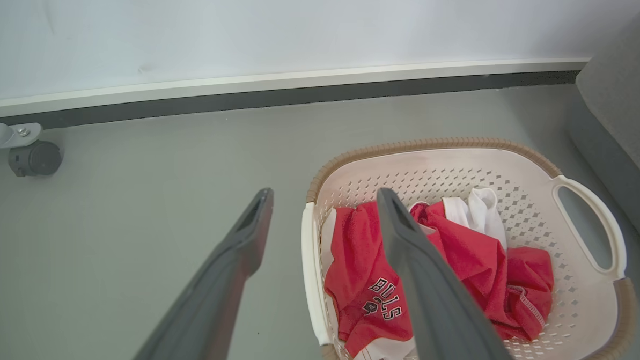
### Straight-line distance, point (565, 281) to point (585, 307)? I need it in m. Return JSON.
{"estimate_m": 0.031}

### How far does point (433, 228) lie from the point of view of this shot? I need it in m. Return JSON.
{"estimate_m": 0.298}

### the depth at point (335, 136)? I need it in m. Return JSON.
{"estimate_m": 0.450}

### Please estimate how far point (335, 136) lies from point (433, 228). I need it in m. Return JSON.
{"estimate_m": 0.226}

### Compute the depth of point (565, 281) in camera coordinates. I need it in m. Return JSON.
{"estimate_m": 0.262}

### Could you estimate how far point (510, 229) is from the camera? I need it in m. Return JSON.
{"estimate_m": 0.319}

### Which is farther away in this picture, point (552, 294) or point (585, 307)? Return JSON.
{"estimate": "point (552, 294)"}

